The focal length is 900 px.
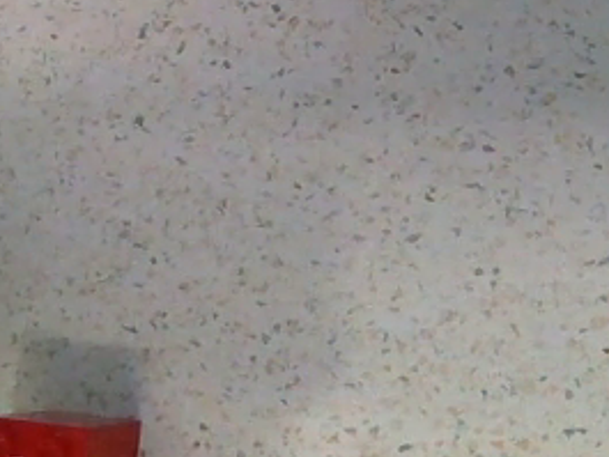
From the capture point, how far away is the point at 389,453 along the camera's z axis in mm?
265

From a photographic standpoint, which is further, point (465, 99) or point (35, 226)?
point (35, 226)

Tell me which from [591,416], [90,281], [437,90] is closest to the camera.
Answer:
[591,416]

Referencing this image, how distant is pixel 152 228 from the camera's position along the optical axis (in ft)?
0.956

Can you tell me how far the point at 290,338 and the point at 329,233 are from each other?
1.32 inches

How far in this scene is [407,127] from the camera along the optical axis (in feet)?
0.903

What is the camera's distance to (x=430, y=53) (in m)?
0.276

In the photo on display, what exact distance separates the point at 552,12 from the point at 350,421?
5.28 inches

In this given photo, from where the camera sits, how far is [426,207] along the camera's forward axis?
271 millimetres

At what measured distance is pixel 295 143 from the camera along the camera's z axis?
0.283m

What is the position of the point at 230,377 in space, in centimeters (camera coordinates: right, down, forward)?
(-2.3, 4.4, 27.9)

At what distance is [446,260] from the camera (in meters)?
0.267

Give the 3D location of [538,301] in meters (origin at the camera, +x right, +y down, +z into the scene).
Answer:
(0.065, 0.020, 0.260)

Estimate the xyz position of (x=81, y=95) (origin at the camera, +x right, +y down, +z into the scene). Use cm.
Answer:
(-7.7, -4.6, 30.4)

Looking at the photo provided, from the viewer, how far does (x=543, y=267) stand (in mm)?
261

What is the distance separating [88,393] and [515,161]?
0.150 m

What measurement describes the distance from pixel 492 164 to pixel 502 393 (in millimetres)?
65

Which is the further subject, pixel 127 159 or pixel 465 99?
pixel 127 159

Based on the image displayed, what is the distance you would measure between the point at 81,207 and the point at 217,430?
0.085m

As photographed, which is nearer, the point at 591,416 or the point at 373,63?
the point at 591,416

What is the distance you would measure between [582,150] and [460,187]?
0.117ft

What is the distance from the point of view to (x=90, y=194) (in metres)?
0.299

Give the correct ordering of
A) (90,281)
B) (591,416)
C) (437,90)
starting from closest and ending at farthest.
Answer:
(591,416) < (437,90) < (90,281)
